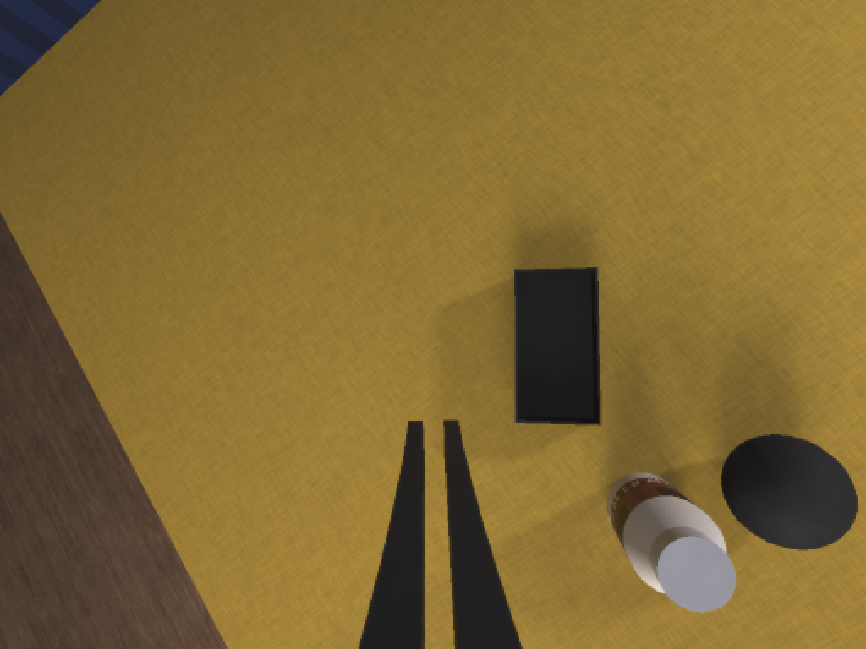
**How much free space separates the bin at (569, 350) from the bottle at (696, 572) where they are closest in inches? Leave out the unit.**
1.4

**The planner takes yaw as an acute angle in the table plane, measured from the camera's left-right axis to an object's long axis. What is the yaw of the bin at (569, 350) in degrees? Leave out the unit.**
89

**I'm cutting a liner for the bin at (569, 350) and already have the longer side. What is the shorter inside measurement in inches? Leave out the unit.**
1.8

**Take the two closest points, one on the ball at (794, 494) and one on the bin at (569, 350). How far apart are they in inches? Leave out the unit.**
2.6

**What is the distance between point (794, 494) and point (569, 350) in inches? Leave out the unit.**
5.2

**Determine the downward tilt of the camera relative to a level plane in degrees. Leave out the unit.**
77

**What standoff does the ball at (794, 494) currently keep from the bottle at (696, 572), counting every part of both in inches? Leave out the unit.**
0.7

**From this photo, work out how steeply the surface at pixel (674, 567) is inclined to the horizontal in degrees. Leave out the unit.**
0

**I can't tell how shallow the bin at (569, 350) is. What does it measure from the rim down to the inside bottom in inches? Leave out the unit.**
0.8

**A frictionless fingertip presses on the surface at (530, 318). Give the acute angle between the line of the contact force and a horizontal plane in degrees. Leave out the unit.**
90

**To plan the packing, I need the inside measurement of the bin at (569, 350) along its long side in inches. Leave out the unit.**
3.6

